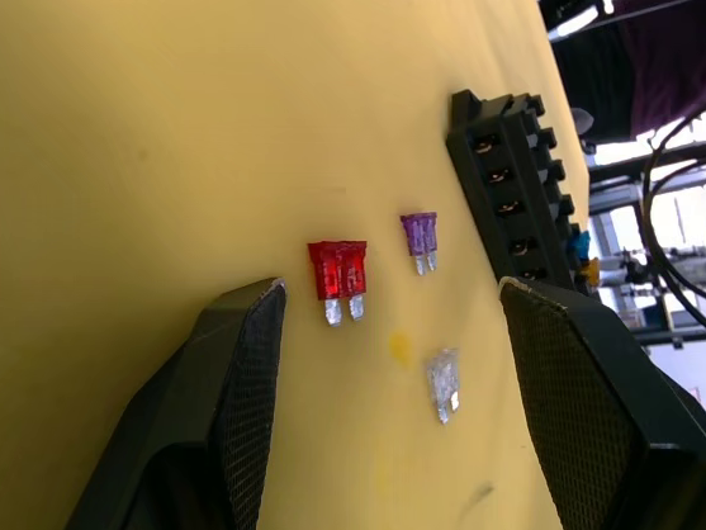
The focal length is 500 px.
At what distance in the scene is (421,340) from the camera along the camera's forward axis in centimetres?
14.3

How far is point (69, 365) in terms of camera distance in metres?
0.065

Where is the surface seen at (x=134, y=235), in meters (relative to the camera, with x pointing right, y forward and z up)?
(-0.033, 0.074, 0.005)

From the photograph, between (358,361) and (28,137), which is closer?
(28,137)

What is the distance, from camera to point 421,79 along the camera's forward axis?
0.181 meters

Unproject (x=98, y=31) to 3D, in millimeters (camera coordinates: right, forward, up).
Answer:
(-39, 74, 36)

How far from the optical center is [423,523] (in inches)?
4.92

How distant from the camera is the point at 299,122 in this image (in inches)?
4.42

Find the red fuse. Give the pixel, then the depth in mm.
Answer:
(337, 270), 111 mm

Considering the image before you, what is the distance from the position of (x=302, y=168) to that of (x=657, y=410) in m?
0.081

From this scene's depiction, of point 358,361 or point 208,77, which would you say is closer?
point 208,77

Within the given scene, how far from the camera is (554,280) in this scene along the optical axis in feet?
0.672

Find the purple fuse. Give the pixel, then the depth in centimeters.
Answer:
[420, 233], 15.0 centimeters

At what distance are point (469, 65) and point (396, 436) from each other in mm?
190

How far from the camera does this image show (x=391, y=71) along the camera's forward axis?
16.0 centimetres

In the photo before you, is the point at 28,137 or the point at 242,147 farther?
the point at 242,147

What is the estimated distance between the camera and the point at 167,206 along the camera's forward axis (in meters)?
0.079

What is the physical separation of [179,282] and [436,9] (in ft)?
0.623
